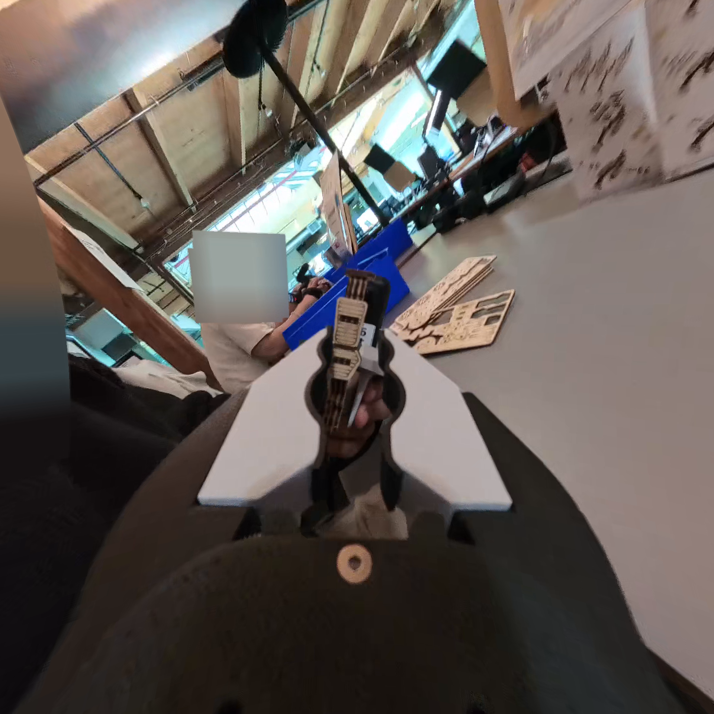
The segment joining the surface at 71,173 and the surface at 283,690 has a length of 504cm.
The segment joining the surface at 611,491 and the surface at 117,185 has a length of 559cm.
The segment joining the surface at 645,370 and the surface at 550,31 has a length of 44cm.
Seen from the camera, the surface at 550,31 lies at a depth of 36cm.
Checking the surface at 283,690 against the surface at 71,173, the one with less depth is the surface at 283,690.
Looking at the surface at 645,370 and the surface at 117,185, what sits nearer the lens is the surface at 645,370.
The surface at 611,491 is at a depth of 15cm.
